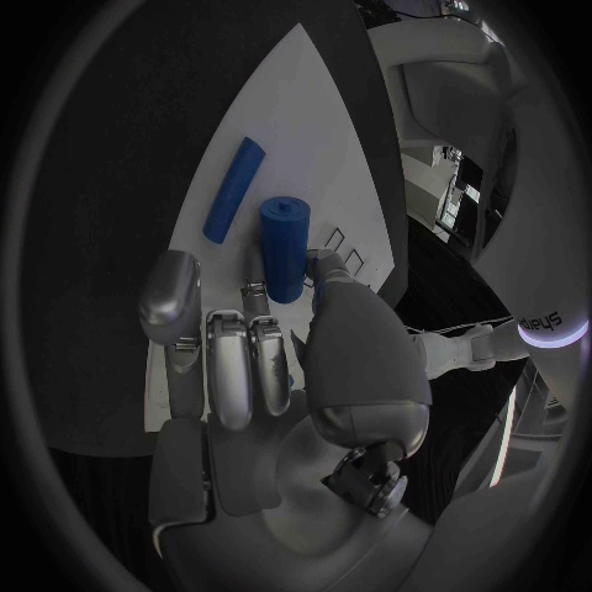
Tell me if the white rectangular task board at pixel [296, 111] is nearer to the camera than 190 mm.
Options: Yes | No
Yes
From where the camera is, is the surface at [310, 227] the more distant one compared to the slimmer blue rod at pixel [233, 188]?
Options: No | Yes
Yes
Which is further off, the surface at [301, 157] or the surface at [380, 197]?
Options: the surface at [301, 157] | the surface at [380, 197]
the surface at [380, 197]
How far is the surface at [426, 348] from me, looking through this camera?
Options: 2550 mm | 358 mm | 688 mm | 1325 mm
358 mm
